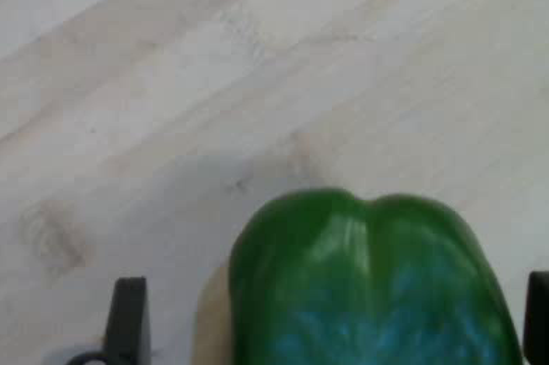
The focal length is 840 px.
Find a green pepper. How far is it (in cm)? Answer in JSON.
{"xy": [373, 323], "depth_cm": 18.4}
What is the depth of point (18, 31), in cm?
27.5
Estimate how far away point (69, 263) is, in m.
0.25
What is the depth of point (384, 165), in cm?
25.8
